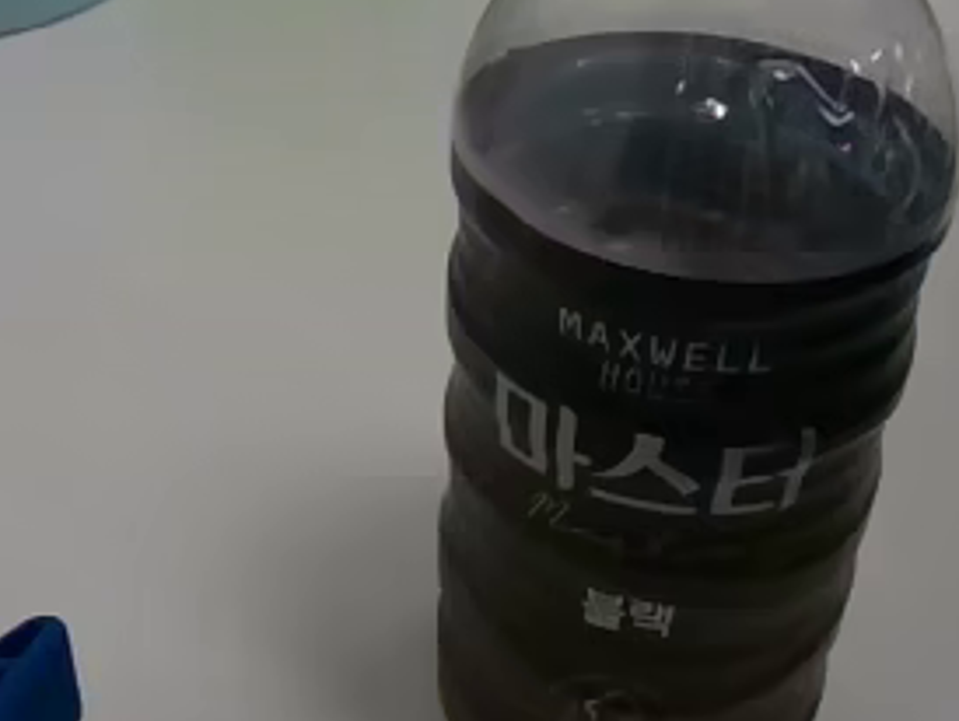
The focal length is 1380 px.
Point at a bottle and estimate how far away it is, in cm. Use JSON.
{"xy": [708, 176], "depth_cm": 16.0}
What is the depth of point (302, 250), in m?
0.37
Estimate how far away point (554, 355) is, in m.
0.17
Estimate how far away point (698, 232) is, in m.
0.16
